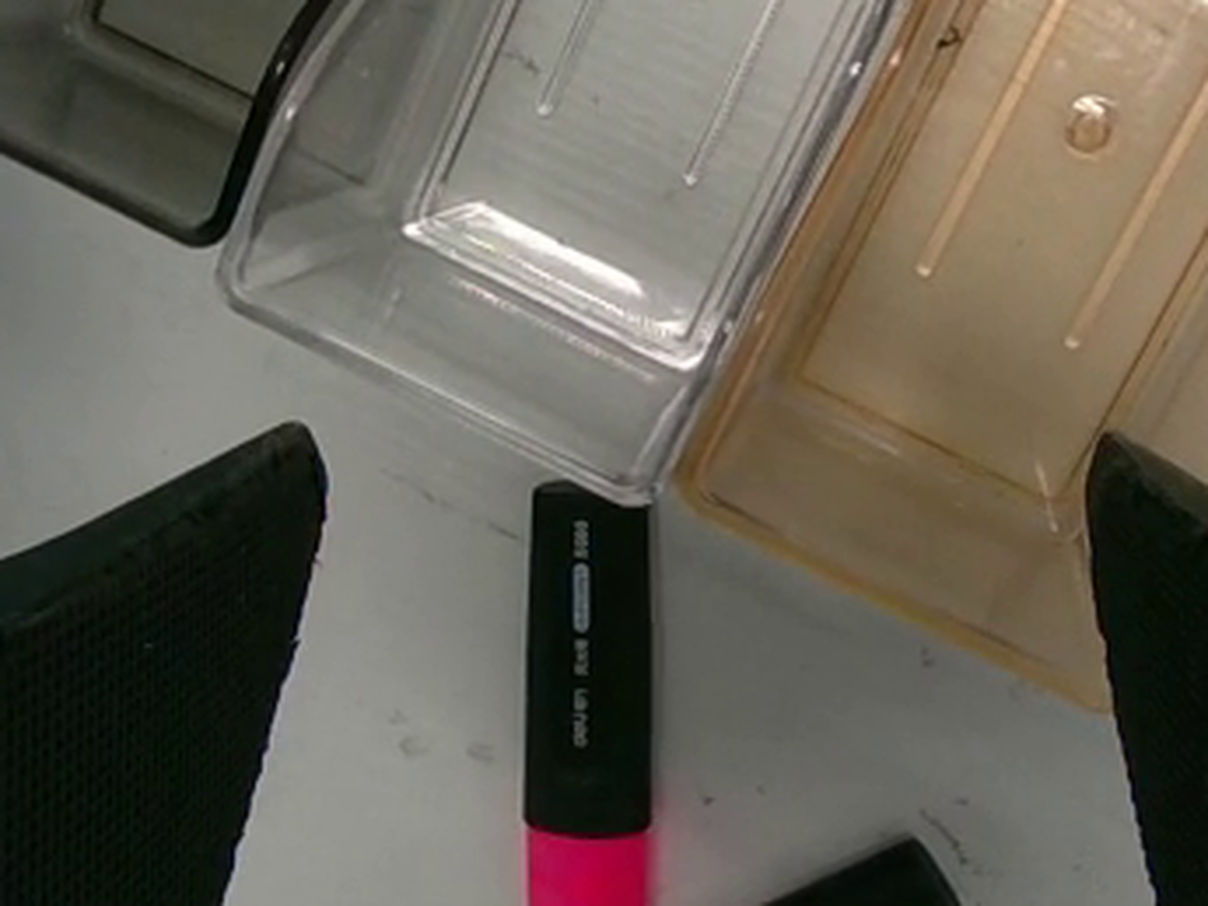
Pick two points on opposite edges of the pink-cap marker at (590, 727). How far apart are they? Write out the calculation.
Physical span: about 2.6 cm
Opposite edges: (526, 727), (649, 727)
Span in pixels = 649 - 526 = 123 px
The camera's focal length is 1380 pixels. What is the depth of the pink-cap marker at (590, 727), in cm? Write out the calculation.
Depth = focal length * physical span / span in pixels = 1380 * 2.6 / 123 = 29.2 cm
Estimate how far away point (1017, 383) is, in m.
0.272
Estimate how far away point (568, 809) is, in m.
0.285
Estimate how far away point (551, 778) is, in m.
0.285
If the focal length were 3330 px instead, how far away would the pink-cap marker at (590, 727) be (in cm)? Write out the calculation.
Depth = focal length * physical span / span in pixels = 3330 * 2.6 / 123 = 70.4 cm
